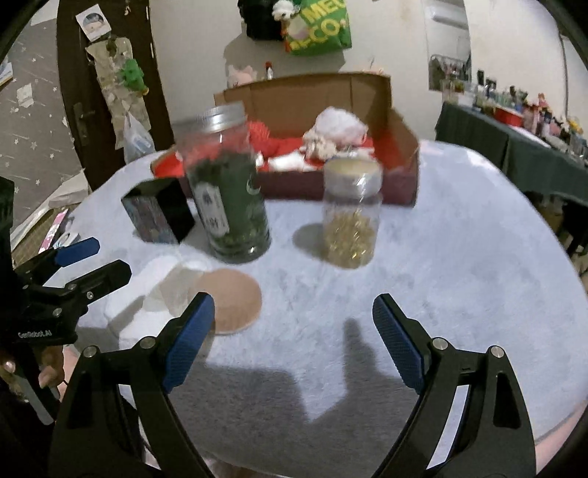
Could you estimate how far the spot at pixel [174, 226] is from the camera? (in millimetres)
Somewhere near 216 mm.
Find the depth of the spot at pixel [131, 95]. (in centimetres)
92.3 cm or so.
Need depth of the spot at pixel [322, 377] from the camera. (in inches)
Estimated at 4.3 in.
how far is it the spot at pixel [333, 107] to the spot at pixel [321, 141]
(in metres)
It comes to 0.122 m.
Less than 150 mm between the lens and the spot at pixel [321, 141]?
no
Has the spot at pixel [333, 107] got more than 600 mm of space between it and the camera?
no
